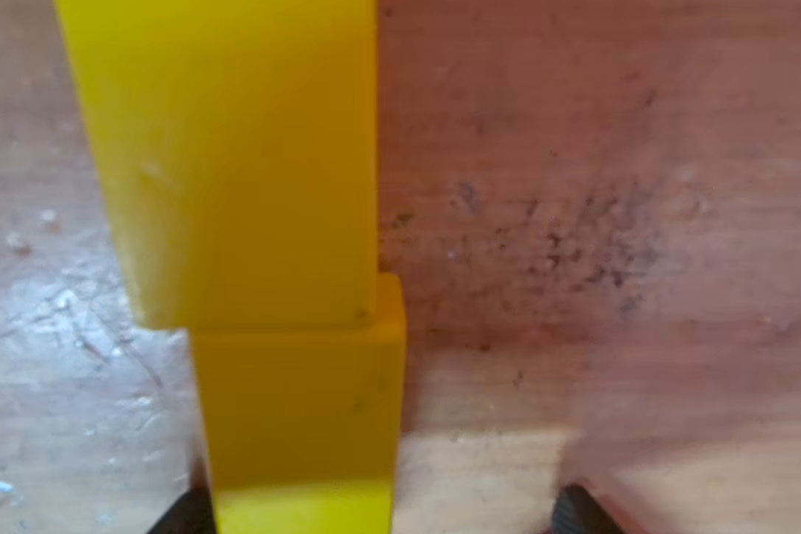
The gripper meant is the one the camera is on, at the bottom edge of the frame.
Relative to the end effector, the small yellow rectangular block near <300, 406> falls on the left.
